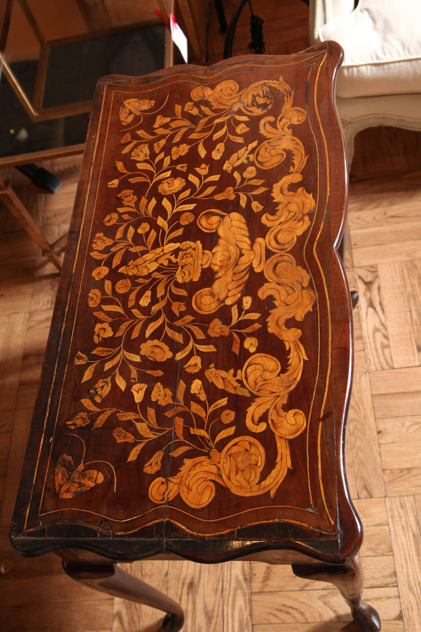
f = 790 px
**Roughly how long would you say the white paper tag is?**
around 9 centimetres

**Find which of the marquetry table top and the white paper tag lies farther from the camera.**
the white paper tag

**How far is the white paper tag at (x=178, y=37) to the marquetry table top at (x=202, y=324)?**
around 62 centimetres

